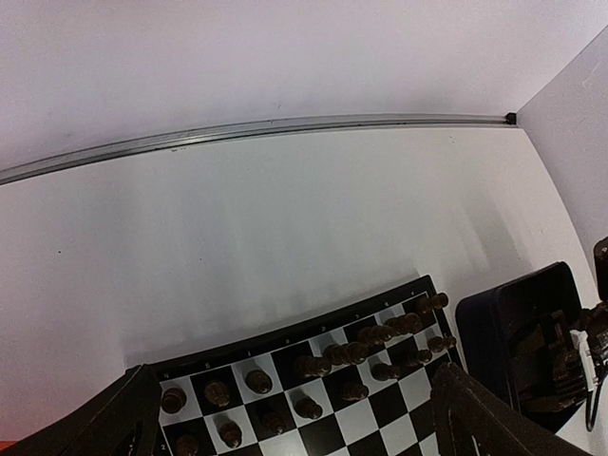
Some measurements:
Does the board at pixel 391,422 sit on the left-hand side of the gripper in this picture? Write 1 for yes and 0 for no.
0
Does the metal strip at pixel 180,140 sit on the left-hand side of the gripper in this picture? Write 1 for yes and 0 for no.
1
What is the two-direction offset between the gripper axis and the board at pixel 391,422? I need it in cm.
8.2cm right; 16.2cm down
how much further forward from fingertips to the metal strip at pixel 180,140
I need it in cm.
~26.1cm
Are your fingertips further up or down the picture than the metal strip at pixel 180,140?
down
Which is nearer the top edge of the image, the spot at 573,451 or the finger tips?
the finger tips
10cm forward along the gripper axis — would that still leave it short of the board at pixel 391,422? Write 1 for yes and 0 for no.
0
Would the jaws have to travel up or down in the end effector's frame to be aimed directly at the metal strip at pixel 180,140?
up
